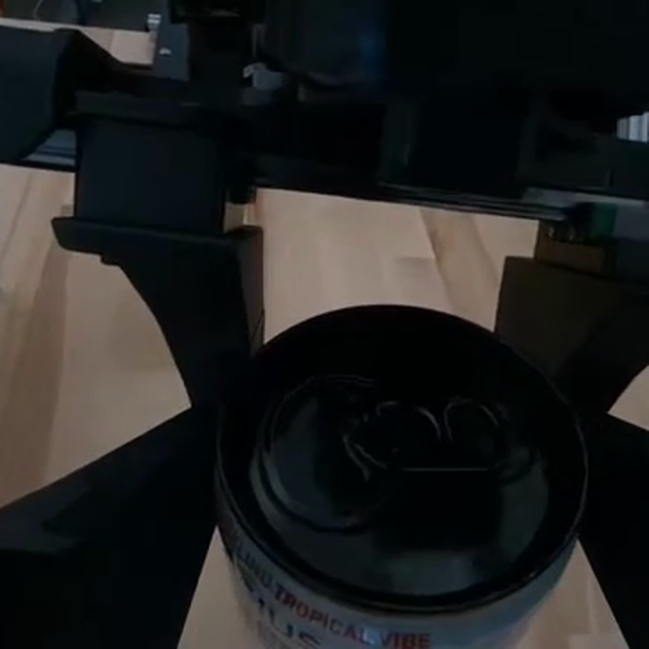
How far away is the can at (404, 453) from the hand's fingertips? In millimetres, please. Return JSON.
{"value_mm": 23}
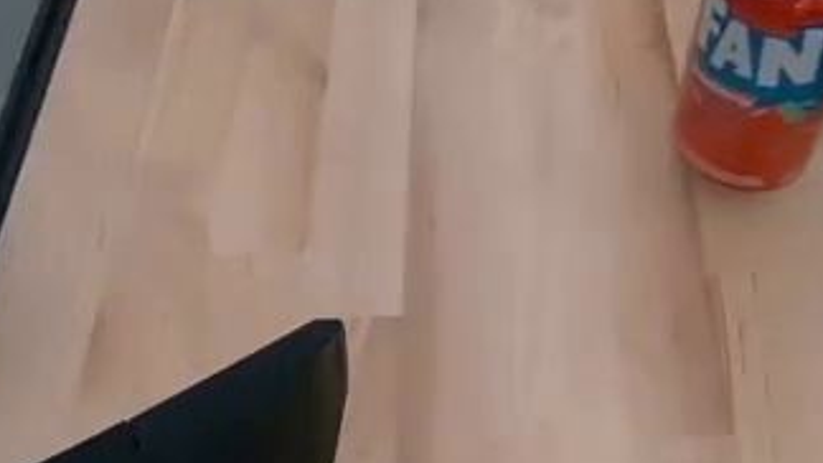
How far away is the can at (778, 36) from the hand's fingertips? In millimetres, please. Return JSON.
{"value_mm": 224}
